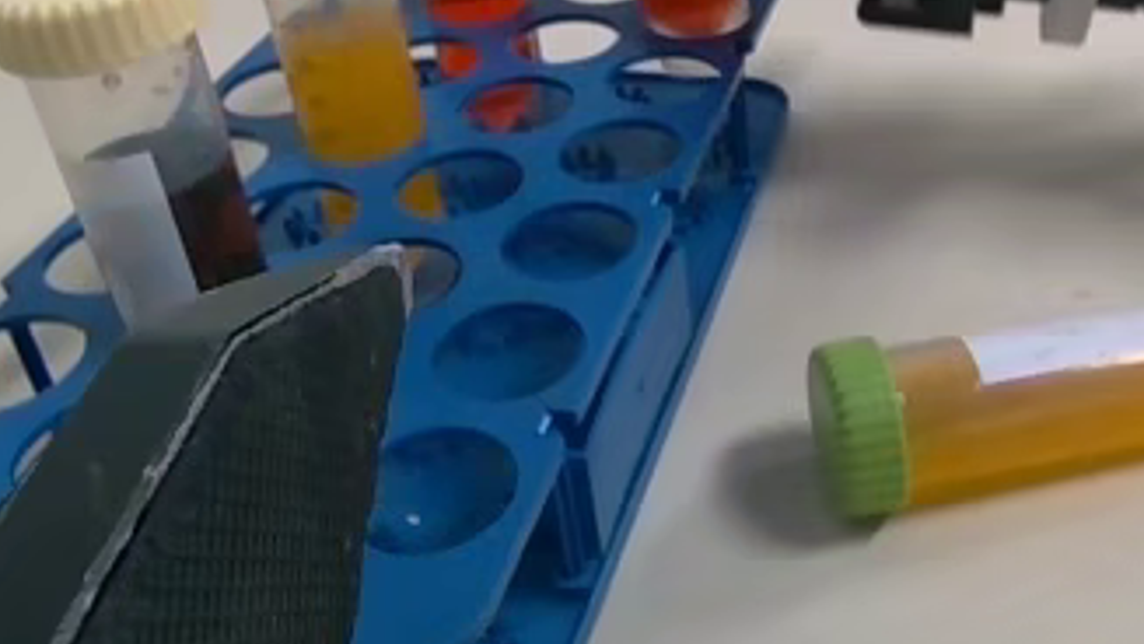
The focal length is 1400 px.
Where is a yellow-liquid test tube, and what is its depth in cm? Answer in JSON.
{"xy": [932, 421], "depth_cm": 25.6}
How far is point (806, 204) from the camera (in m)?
0.362
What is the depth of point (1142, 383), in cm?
26.4
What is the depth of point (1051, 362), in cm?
26.2
